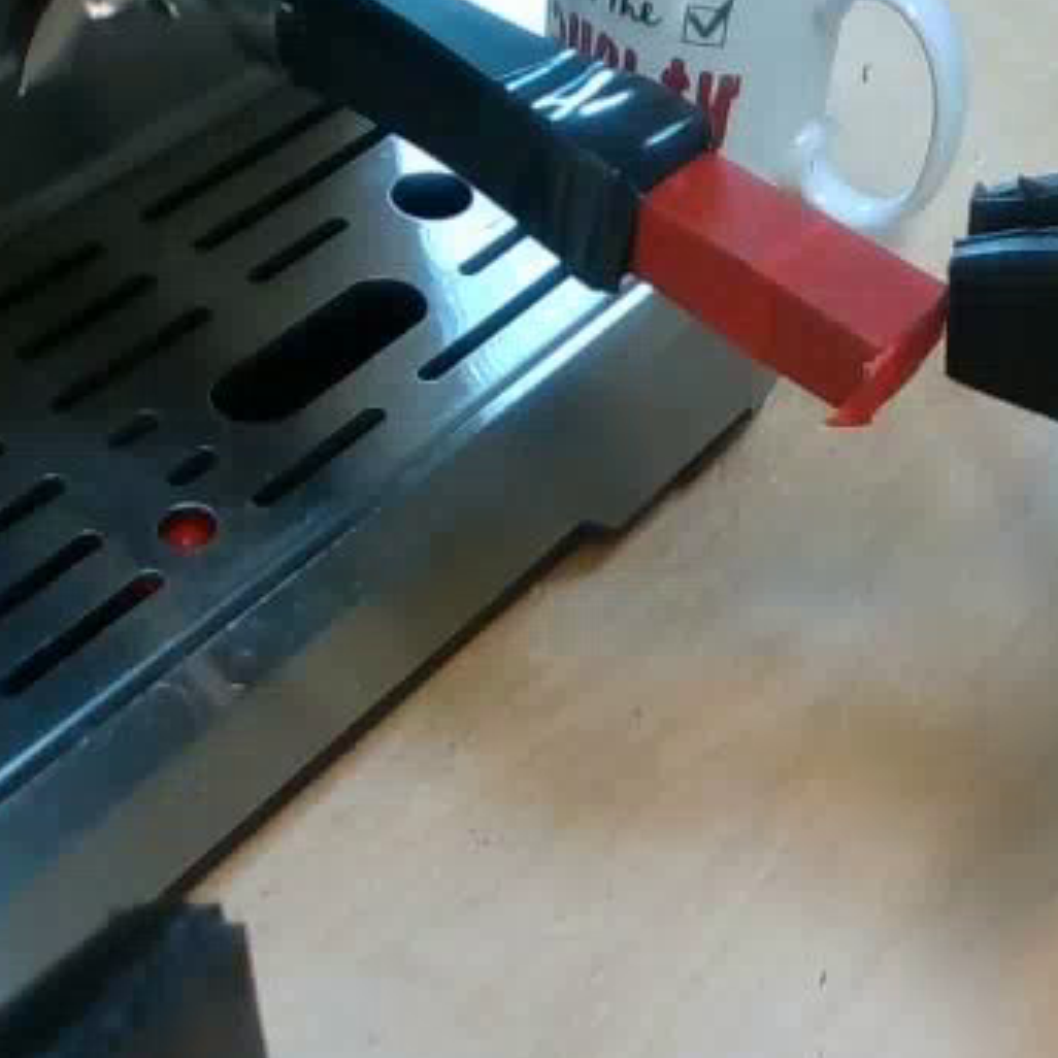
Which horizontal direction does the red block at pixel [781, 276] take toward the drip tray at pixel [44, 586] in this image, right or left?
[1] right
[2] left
[2] left
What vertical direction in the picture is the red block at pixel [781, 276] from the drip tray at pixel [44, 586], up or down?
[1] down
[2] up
[2] up
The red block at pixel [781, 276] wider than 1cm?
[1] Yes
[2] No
[1] Yes
